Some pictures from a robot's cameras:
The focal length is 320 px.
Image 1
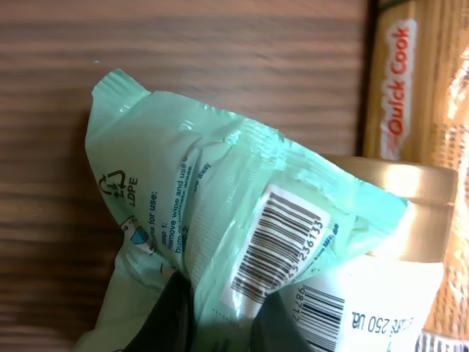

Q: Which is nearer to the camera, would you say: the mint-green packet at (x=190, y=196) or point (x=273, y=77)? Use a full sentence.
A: Of point (x=273, y=77) and the mint-green packet at (x=190, y=196), the one nearer the lens is the mint-green packet at (x=190, y=196).
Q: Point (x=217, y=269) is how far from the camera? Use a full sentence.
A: Seen from the camera, point (x=217, y=269) lies at a depth of 2.8in.
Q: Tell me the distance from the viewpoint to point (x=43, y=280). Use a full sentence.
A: The photo places point (x=43, y=280) at a depth of 4.3in.
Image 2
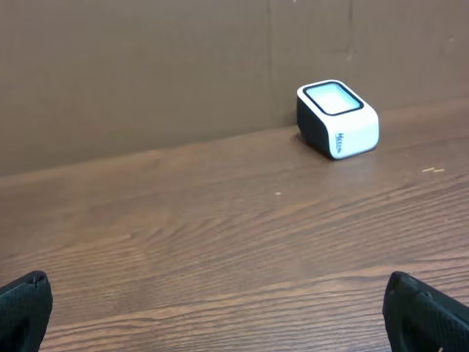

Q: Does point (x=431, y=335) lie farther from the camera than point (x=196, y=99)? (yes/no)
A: no
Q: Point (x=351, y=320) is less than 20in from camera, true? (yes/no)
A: yes
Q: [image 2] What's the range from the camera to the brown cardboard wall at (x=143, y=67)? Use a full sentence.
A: By my estimate, the brown cardboard wall at (x=143, y=67) is 22.1in from the camera.
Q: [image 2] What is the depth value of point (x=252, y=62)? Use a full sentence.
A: Looking through the camera, point (x=252, y=62) is about 22.9in away.
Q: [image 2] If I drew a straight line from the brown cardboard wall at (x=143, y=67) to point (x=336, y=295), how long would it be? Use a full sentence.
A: Measured in 3D, the distance from the brown cardboard wall at (x=143, y=67) to point (x=336, y=295) is 18.9in.
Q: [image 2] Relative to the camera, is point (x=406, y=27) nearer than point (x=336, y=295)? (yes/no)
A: no
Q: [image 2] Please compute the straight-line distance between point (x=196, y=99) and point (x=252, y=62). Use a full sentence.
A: The estimated distance from point (x=252, y=62) to point (x=196, y=99) is 4.9in.
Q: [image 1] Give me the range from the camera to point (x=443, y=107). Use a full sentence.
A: Point (x=443, y=107) sits 4.7in from the camera.
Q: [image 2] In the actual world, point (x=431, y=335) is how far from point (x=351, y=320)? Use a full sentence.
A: The direct distance between point (x=431, y=335) and point (x=351, y=320) works out to 8.6in.
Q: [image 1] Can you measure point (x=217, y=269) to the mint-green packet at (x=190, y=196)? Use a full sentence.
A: A straight line from point (x=217, y=269) to the mint-green packet at (x=190, y=196) would be 0.7in long.
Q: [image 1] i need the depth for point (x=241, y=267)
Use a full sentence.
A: Looking through the camera, point (x=241, y=267) is about 2.8in away.
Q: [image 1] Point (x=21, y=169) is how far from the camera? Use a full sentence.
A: The scene depth at point (x=21, y=169) is 4.1in.
